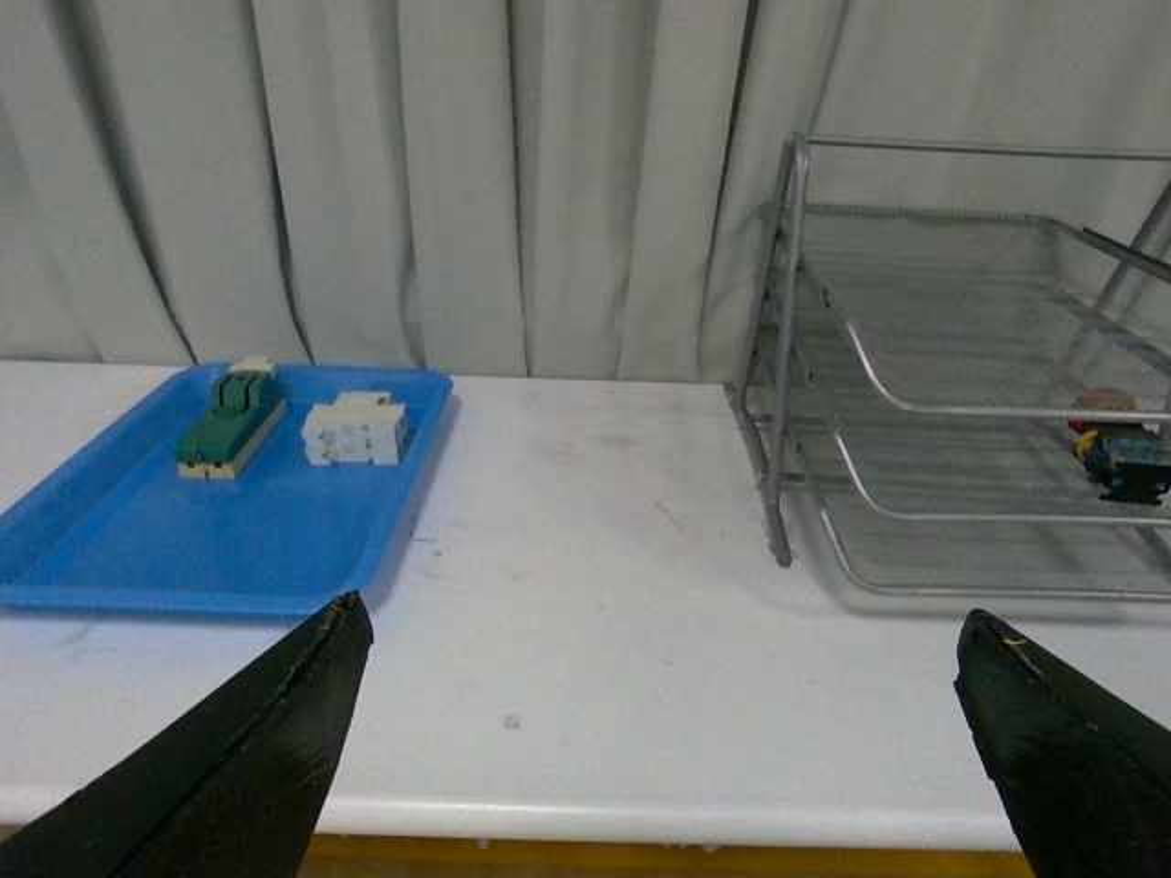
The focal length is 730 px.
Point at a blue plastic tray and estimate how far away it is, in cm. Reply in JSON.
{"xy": [112, 535], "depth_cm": 52.3}
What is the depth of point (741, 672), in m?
0.43
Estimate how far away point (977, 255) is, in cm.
66.7
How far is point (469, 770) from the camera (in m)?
0.37
